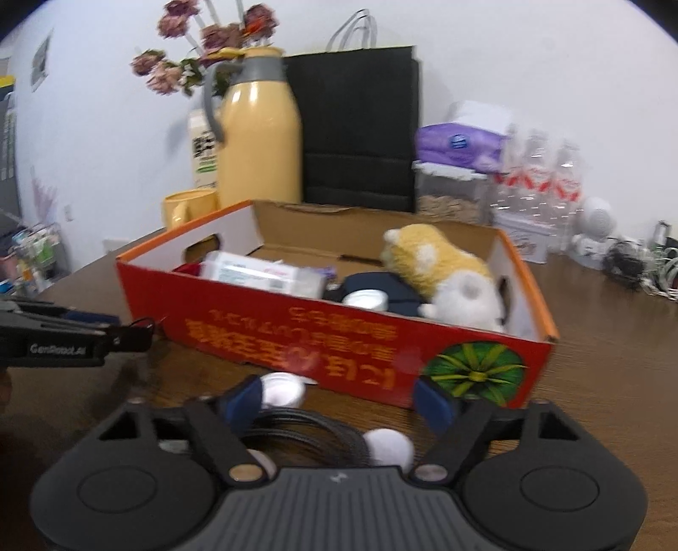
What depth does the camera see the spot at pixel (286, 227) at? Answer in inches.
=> 16 in.
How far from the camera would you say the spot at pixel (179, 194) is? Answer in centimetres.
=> 47 cm.
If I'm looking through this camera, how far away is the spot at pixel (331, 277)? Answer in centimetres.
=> 31 cm.
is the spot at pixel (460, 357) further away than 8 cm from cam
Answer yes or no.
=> Yes.
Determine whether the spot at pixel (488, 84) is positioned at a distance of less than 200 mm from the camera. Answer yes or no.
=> No.
